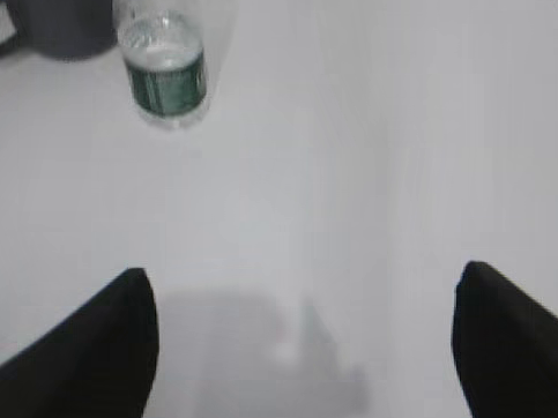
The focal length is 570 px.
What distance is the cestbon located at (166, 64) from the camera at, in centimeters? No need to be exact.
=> 42 cm
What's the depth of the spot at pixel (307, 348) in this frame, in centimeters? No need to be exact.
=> 39 cm
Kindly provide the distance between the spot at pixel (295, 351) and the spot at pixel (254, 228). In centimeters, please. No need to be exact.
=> 10 cm
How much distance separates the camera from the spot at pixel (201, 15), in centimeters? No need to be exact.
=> 57 cm
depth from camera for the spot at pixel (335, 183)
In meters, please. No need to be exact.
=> 0.47 m
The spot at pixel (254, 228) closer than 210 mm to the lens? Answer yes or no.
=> No
